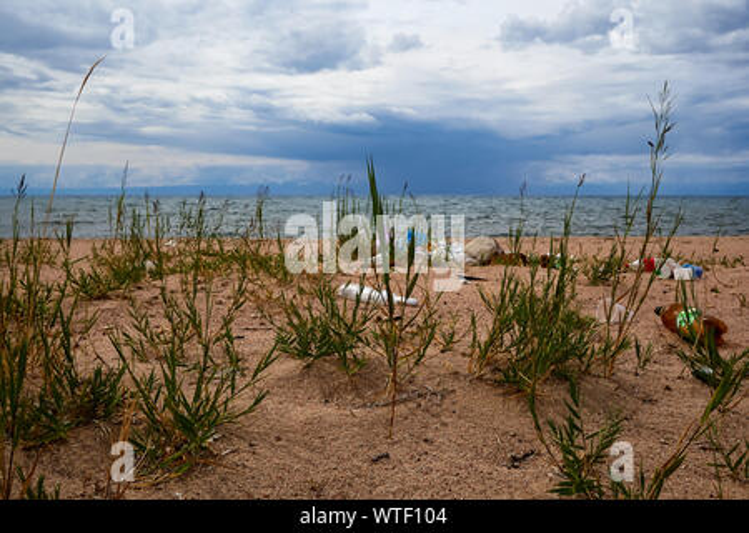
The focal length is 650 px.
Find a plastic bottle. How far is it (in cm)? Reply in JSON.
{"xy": [691, 323], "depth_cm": 217.5}
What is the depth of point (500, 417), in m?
1.657
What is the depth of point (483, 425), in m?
1.625
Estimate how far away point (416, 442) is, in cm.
155.8
